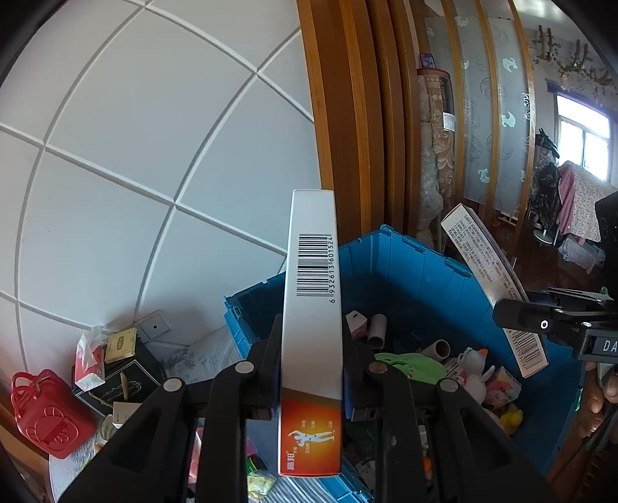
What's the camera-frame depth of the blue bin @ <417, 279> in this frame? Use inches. 19.6 in.
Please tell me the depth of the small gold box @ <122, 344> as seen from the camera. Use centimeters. 45.5 cm.
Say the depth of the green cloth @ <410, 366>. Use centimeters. 38.1 cm.
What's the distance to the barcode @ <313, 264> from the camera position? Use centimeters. 11.9 cm.
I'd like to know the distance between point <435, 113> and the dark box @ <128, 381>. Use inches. 61.4 in.
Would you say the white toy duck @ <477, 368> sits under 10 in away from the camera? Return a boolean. False
